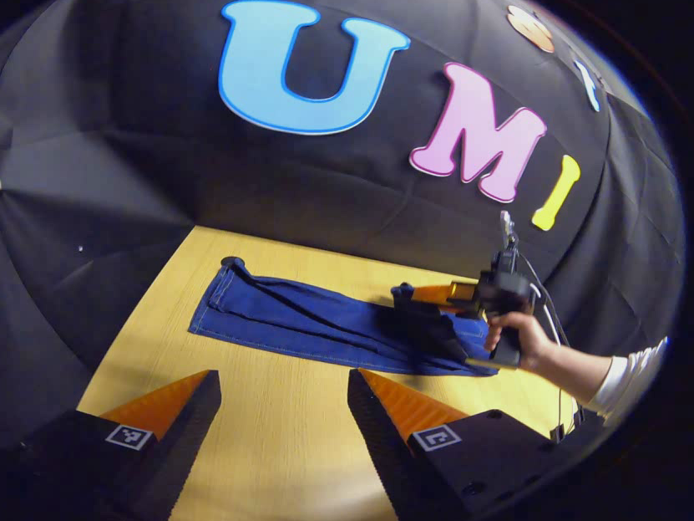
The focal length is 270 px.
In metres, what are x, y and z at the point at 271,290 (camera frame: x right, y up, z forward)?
(-0.148, -0.069, 0.513)

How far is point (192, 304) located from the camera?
1.404ft

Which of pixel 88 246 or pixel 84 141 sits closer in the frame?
pixel 84 141

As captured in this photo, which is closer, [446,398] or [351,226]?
[446,398]

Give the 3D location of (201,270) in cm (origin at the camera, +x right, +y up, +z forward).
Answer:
(-30.9, -2.6, 51.2)

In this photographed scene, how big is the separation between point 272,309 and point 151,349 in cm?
24.1

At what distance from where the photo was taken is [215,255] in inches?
22.42

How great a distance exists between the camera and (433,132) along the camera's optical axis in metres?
0.461

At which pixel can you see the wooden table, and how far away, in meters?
(271, 452), 0.268 meters

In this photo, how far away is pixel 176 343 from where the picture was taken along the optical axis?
0.347 meters

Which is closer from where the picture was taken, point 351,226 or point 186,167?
point 186,167

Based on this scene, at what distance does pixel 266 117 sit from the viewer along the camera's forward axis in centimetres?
37.2

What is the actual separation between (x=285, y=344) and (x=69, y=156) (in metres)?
0.609

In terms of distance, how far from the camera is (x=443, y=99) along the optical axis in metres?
0.410

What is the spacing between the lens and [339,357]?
0.459 meters

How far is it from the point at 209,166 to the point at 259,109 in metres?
0.180

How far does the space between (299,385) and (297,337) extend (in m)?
0.108

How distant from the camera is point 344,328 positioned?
1.677 ft
